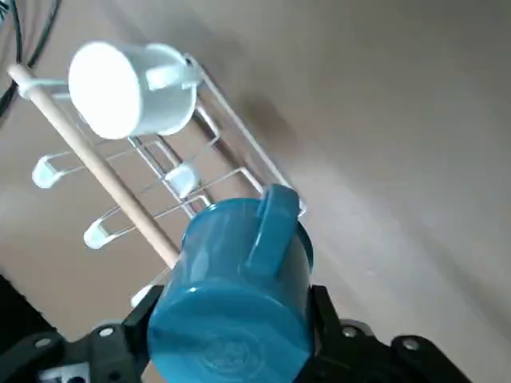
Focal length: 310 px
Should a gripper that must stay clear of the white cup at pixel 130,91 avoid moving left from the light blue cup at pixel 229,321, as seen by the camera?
yes
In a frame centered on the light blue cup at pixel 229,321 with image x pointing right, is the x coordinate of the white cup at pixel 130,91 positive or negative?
negative
